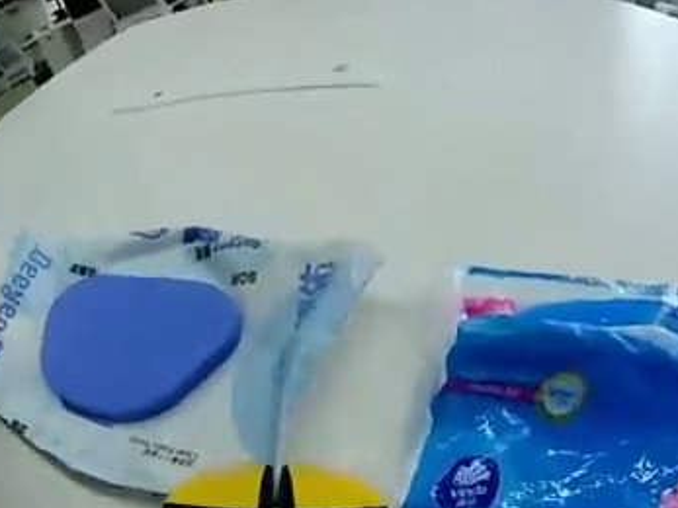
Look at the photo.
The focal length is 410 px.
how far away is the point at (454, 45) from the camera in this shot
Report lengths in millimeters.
371 mm.
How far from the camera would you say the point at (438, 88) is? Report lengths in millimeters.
301 mm.
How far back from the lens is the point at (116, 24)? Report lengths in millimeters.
2252 mm.
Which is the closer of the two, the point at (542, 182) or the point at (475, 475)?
The point at (475, 475).
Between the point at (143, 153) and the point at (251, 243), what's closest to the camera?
The point at (251, 243).
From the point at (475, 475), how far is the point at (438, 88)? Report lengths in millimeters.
277 mm.
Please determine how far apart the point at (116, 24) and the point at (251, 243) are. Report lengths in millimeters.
3004 mm.
